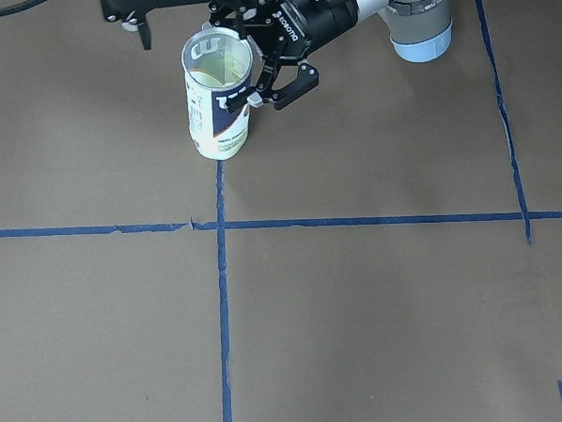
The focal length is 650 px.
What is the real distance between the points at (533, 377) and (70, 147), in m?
0.646
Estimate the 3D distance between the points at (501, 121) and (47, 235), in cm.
63.1
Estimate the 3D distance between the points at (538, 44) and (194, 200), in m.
0.560
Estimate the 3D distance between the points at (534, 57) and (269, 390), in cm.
60.8
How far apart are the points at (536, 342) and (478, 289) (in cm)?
8.8
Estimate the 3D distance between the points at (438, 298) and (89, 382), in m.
0.429
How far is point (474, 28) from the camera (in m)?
0.976
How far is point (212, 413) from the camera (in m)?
0.744
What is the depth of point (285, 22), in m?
0.718
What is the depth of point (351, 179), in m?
0.871
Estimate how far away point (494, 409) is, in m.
0.755
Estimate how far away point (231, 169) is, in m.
0.863
